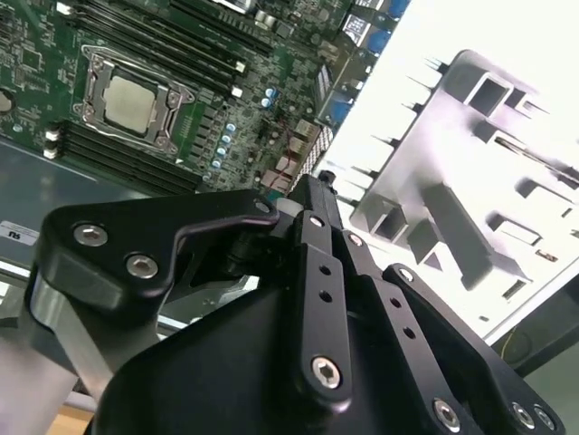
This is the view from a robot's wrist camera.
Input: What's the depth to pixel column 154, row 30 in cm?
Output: 29.7
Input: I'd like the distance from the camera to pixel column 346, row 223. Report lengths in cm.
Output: 41.5
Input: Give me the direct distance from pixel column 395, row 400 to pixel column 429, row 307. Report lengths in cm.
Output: 4.4
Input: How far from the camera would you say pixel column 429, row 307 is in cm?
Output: 10.9
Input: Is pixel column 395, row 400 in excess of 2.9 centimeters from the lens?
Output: Yes.
